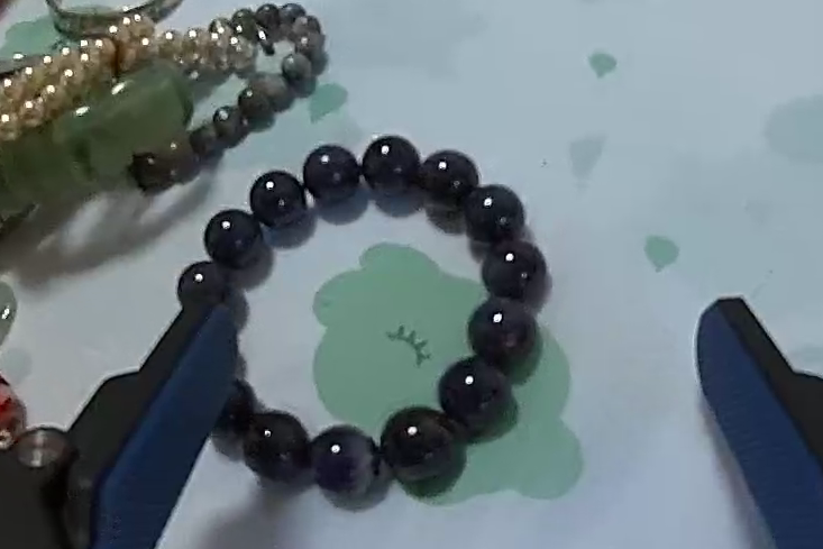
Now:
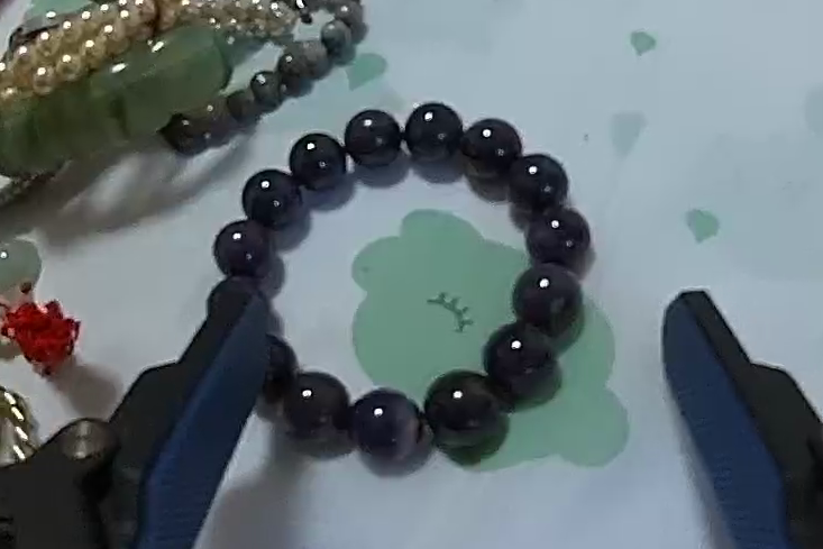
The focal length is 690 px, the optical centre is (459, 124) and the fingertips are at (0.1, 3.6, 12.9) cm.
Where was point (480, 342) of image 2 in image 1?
[435, 377]
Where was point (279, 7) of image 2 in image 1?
[238, 41]
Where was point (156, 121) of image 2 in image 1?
[120, 162]
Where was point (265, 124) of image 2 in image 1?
[228, 159]
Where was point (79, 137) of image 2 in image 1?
[46, 180]
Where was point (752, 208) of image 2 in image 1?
[715, 232]
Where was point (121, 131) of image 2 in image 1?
[86, 174]
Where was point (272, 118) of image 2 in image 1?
[235, 153]
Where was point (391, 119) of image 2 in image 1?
[348, 154]
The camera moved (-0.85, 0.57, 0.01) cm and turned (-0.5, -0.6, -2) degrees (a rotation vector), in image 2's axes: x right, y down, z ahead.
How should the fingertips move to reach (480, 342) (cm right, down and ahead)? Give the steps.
Match in image 1: (435, 377)
Lens distortion: small
Corrected for the turn = (435, 377) rotated by (0.5, 0.6, 2) degrees = (434, 369)
Parallax in x = 434 - 480 = -46 px
Pixels from centre = 434 - 459 = -25 px
Depth = (focal length × move right - pixels from centre × move ahead) / parallax = (690 × (-0.85) - (-25) × 0.01) / (-46) = (-586.5 - (-0.25)) / (-46) = -586.25 / (-46) = 12.7 cm
Right of the camera ≈ 0.4 cm
Down from the camera ≈ 4.2 cm
Offset = (right, down, depth) - fingertips = (0.4, 4.2, 12.7) - (0.1, 3.6, 12.9) = (0.3, 0.6, -0.2) cm
Between the fingers? yes
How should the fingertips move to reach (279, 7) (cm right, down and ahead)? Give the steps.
Match in image 1: (238, 41)
Lens distortion: small
Corrected for the turn = (238, 41) rotated by (0.5, 0.6, 2) degrees = (249, 28)
Parallax in x = 249 - 279 = -30 px
Pixels from centre = 249 - 459 = -210 px
Depth = (focal length × move right - pixels from centre × move ahead) / parallax = (690 × (-0.85) - (-210) × 0.01) / (-30) = (-586.5 - (-2.1)) / (-30) = -584.4 / (-30) = 19.5 cm
Right of the camera ≈ -5.3 cm
Down from the camera ≈ -3.4 cm
Offset = (right, down, depth) - fingertips = (-5.3, -3.4, 19.5) - (0.1, 3.6, 12.9) = (-5.4, -7.0, 6.6) cm
Between the fingers? no
